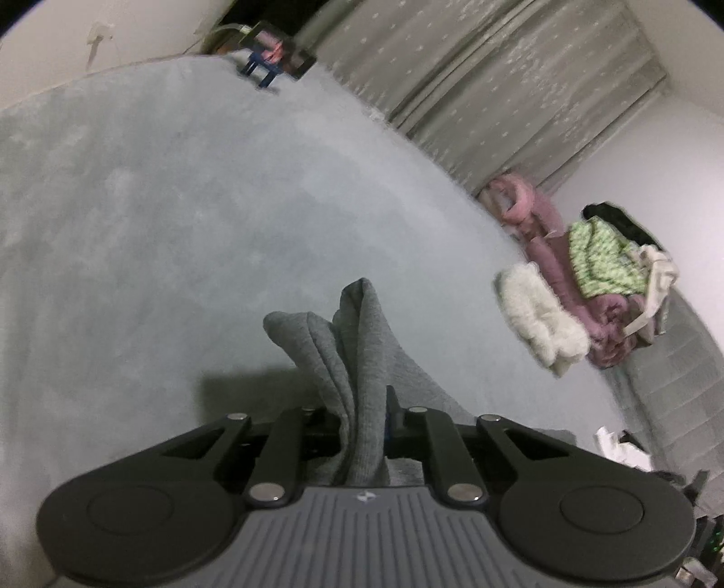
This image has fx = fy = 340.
whether pixel (331,305) is farther from the viewer than the pale grey bed cover seen at (181,217) yes
Give the depth of the dark grey knit garment seen at (349,344) relative to the camera. 13.9 centimeters
For this image, determine the depth of pixel (633,167). 184.4 centimeters
Pixel (445,192) or the small phone stand seen at (276,57), farther from camera? pixel (445,192)
How much distance separates the camera from pixel (240,68)? 51.9 centimeters
Range to pixel (264,273)? 24.3 centimeters
what depth is pixel (176,59) at 33.1 centimeters
Compute the depth of pixel (351,333) in camera coordinates. 14.5 centimeters
